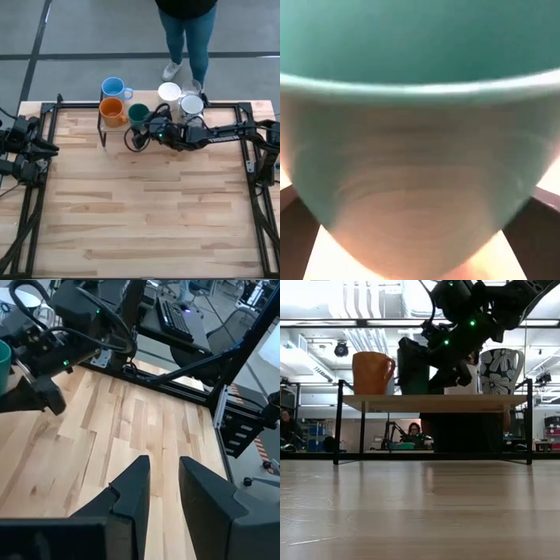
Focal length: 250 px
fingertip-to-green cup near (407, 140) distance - 7 cm
